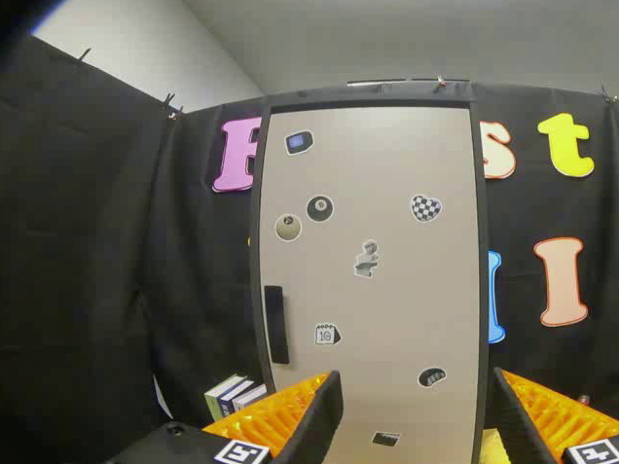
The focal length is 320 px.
### Does the spot at pixel (605, 93) lie farther from the camera than the spot at pixel (535, 33)? Reply YES or NO.
NO

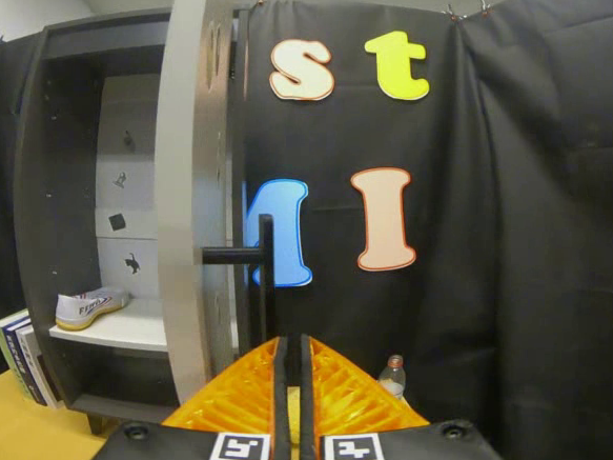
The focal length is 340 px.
### Does the spot at pixel (89, 250) lie farther from the camera than the spot at pixel (489, 199)? Reply YES or NO.
NO

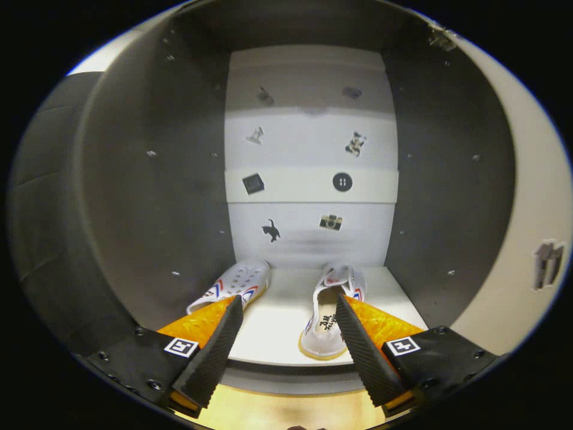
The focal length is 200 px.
### Does the spot at pixel (266, 255) lie farther from the camera than the spot at pixel (160, 210)? Reply YES or NO.
YES

